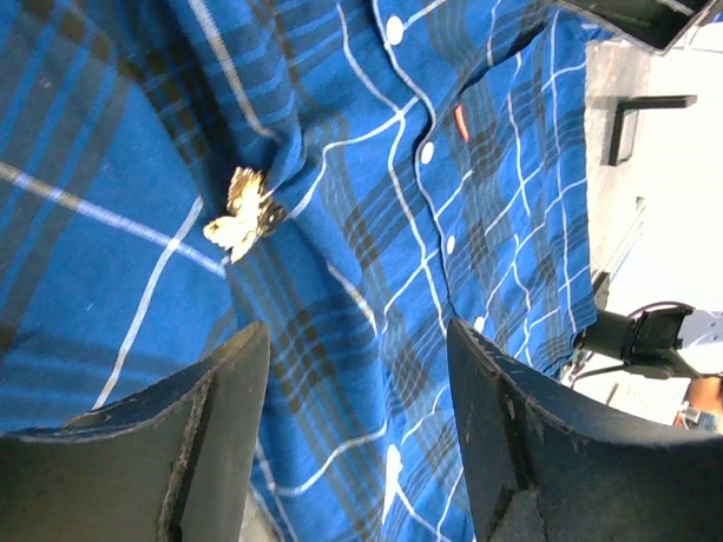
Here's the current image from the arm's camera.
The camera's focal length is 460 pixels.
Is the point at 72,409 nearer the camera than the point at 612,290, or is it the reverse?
point at 72,409
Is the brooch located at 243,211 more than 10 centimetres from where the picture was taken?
Yes.
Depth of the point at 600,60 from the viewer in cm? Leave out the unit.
49
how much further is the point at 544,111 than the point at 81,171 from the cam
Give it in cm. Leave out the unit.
26
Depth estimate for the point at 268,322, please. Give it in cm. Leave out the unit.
21
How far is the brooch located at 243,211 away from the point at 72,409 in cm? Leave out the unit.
9
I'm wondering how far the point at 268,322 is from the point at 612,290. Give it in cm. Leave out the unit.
72
